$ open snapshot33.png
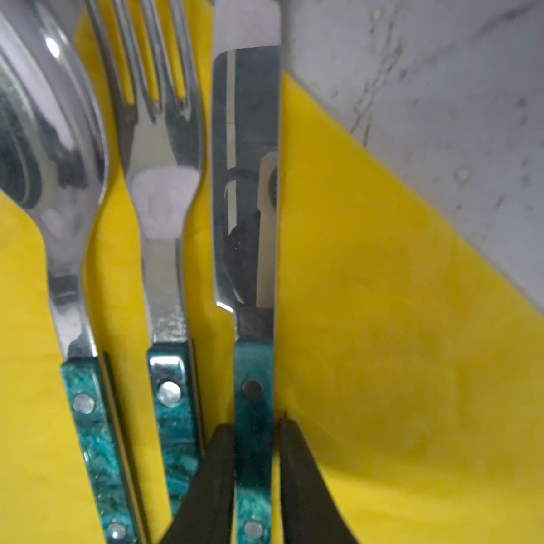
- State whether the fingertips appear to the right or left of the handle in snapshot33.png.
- Right
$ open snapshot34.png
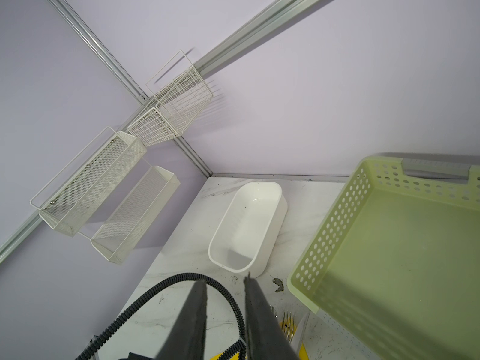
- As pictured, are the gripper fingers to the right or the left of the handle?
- Left
